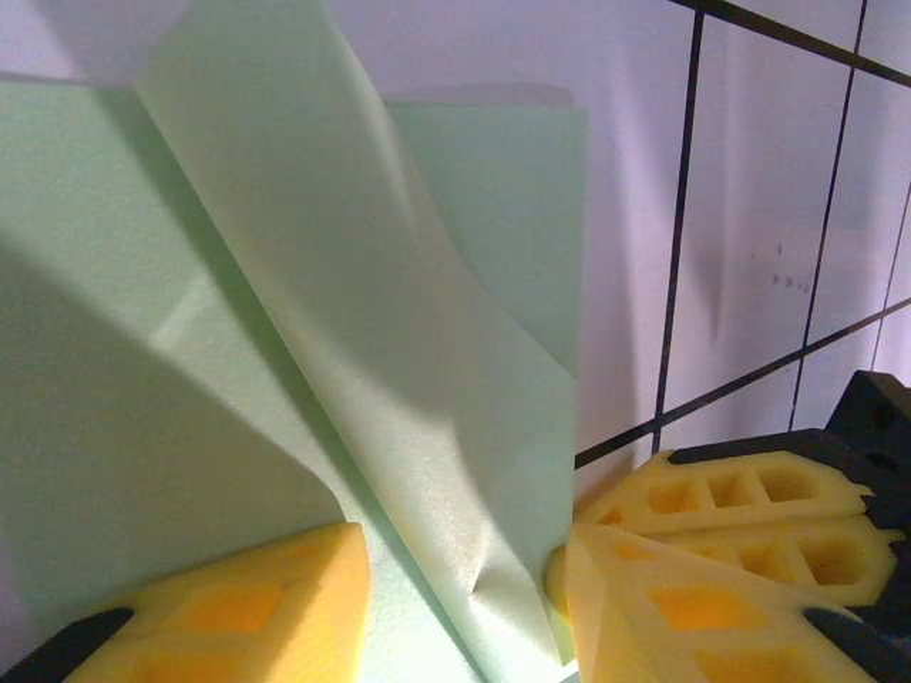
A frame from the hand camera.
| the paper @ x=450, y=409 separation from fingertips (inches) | 0.9 |
